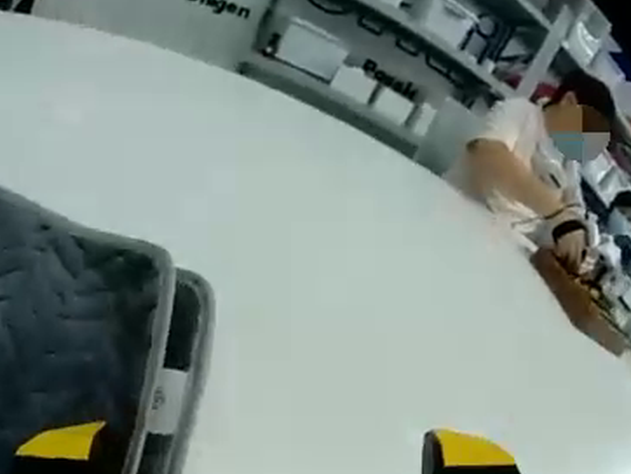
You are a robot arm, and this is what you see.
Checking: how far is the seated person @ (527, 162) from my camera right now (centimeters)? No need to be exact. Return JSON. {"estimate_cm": 113}
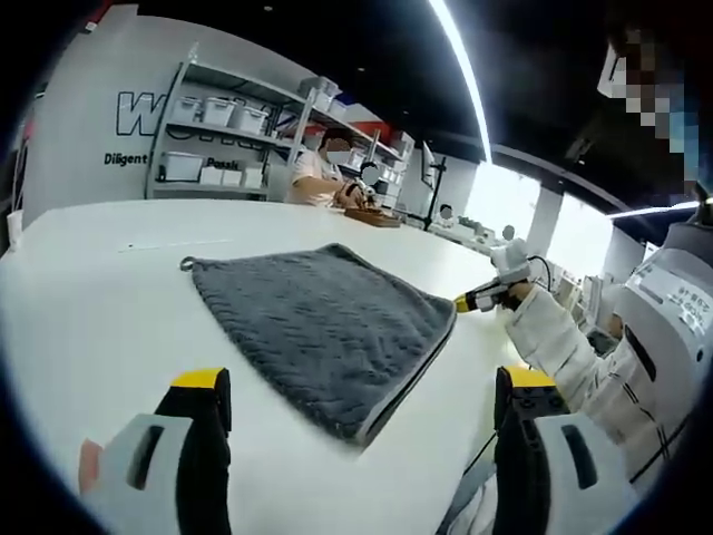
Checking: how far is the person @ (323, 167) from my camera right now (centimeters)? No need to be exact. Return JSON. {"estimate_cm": 168}
